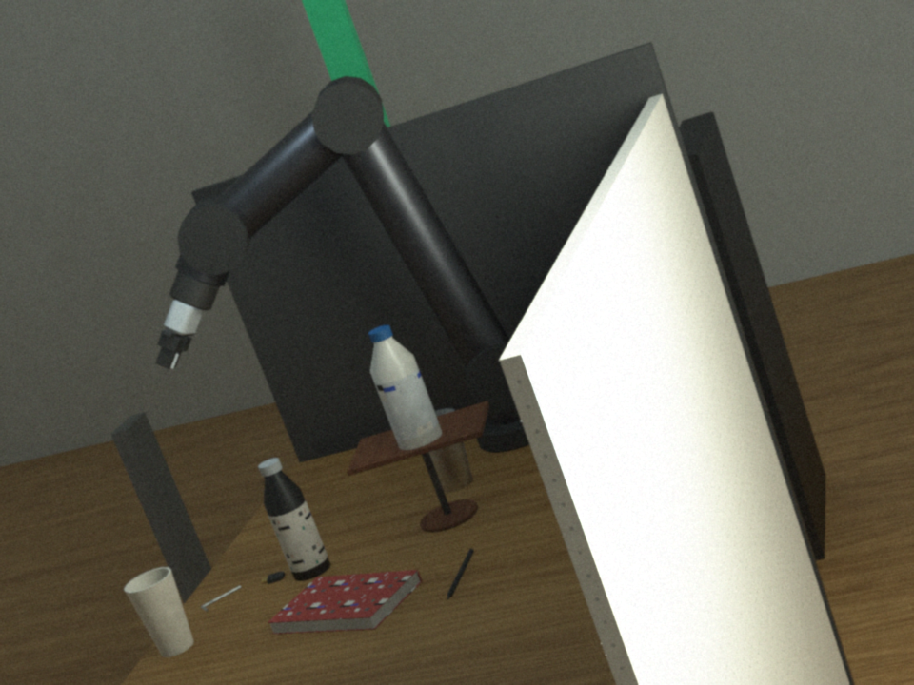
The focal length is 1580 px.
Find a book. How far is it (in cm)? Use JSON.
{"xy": [346, 602], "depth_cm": 202.6}
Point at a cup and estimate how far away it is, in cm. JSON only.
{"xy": [161, 610], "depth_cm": 208.3}
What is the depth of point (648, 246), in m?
1.976
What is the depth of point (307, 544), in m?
2.186
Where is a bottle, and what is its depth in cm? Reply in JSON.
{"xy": [292, 523], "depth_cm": 217.4}
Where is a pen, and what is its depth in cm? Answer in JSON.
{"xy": [460, 573], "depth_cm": 201.9}
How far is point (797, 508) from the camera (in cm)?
260.8
